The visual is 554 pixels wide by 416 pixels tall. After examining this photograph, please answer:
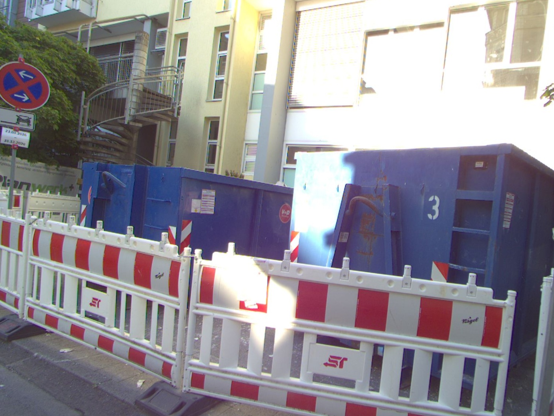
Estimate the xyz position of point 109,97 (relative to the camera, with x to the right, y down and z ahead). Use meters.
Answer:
(-5.13, -3.27, 12.72)

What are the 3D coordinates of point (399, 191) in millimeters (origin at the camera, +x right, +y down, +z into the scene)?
(1153, -148, 3584)

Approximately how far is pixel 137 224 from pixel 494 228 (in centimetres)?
402

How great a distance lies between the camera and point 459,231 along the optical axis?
10.3 feet

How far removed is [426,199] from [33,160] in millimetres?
10979

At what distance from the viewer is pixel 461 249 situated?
3244 millimetres

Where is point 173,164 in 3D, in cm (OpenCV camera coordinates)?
(-316, -128, 1239)

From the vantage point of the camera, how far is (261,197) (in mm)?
5623

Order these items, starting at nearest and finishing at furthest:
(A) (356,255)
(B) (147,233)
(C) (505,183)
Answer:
1. (C) (505,183)
2. (A) (356,255)
3. (B) (147,233)

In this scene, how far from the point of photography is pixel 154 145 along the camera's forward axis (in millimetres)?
14140

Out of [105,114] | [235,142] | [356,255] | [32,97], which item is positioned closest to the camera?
[356,255]

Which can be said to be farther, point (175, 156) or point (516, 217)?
point (175, 156)

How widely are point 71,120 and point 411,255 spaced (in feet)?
33.4

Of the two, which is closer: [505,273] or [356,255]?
[505,273]

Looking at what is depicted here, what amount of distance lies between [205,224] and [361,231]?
6.66ft

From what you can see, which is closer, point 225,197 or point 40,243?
point 40,243

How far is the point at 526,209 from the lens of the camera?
3.42m

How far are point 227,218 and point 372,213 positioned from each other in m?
2.15

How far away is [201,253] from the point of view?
4878 millimetres

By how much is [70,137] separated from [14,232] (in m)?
8.05

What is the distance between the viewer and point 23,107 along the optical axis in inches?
221

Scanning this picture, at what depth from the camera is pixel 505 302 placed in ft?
10.4

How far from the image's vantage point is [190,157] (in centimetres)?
1340
